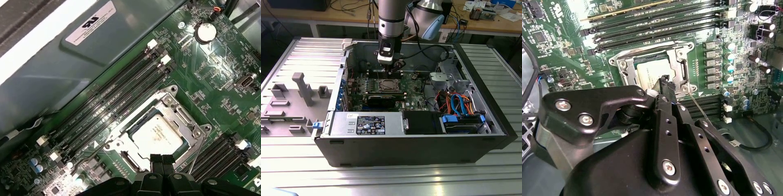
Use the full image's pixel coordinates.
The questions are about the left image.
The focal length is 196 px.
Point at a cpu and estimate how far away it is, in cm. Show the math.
Location: (154, 133)
Opposite edges: (139, 154), (171, 128)
Size in the image = √((171 - 139)² + (154 - 128)²) = 41 px
Real size ≈ 4.4 cm
Depth = focal length × real size / size in the image = 196 × 4.4 / 41 = 21.0 cm
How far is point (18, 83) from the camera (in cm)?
10.0
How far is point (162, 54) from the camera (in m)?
0.208
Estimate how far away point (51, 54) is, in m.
0.097
